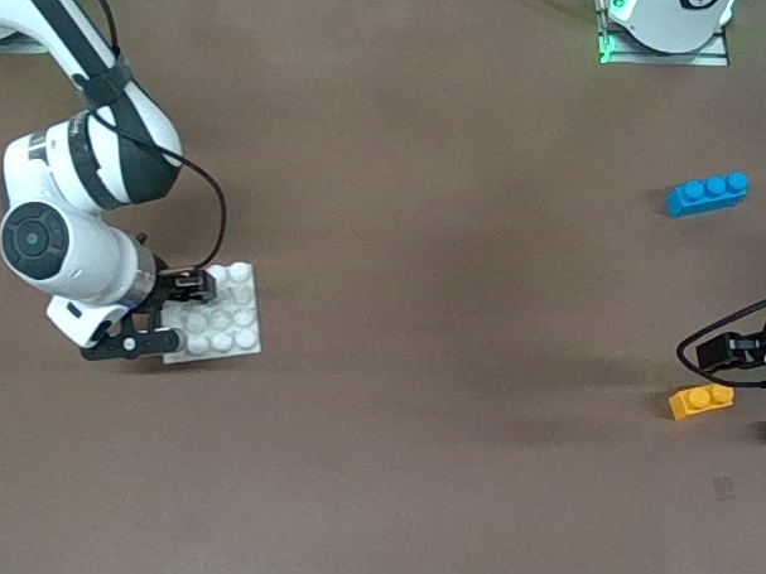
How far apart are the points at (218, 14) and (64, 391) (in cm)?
62.4
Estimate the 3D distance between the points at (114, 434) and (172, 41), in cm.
61.8
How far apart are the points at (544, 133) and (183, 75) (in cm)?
54.9
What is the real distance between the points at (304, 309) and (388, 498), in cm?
27.8
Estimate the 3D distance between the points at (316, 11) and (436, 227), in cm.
40.4
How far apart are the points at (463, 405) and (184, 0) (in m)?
0.767
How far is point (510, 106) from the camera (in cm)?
123.5
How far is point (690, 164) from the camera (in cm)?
119.1
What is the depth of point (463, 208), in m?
1.181
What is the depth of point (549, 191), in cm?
118.8
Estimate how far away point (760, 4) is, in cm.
129.1
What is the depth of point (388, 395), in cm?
109.0
